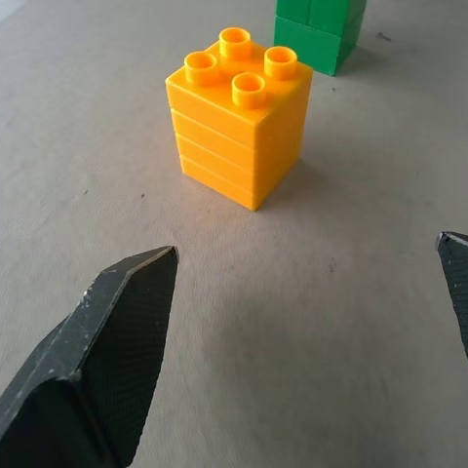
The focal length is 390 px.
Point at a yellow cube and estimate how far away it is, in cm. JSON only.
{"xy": [240, 127], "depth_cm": 11.1}
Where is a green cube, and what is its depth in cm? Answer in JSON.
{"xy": [317, 34], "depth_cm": 16.7}
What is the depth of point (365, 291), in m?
0.12
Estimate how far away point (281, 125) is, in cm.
12.0
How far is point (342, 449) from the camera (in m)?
0.09
